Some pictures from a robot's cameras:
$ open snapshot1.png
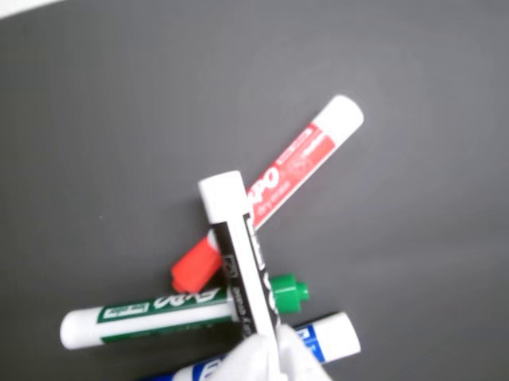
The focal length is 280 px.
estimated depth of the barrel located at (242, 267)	11 centimetres
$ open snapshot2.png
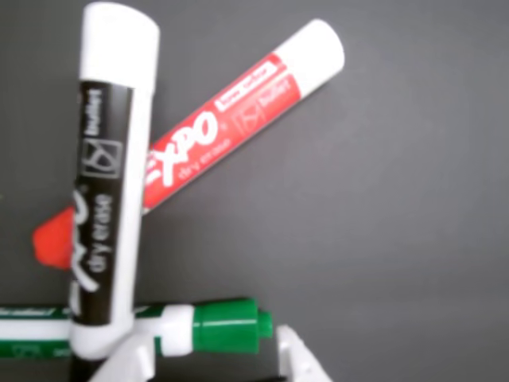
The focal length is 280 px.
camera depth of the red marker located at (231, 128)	9 centimetres
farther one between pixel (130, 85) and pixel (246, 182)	pixel (246, 182)
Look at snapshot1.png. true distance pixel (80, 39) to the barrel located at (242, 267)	15 centimetres
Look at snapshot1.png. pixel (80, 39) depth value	15 centimetres
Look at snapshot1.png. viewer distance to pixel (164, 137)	15 centimetres
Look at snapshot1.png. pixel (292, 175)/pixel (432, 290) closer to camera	pixel (292, 175)
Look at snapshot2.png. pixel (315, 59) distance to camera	9 centimetres
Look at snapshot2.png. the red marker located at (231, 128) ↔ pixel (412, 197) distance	9 centimetres
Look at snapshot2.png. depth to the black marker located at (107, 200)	8 centimetres
